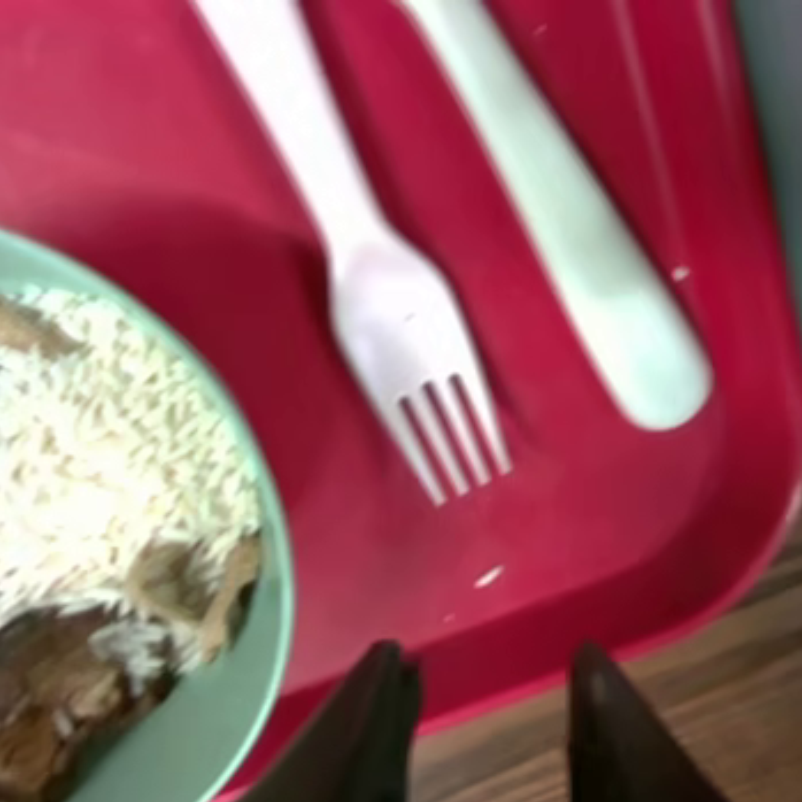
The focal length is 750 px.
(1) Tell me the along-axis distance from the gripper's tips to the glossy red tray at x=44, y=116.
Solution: approximately 0.086m
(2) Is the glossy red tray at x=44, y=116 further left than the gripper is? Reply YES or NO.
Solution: YES
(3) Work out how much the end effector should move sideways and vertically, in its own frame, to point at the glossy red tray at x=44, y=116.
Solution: left by 0.088m, up by 0.061m
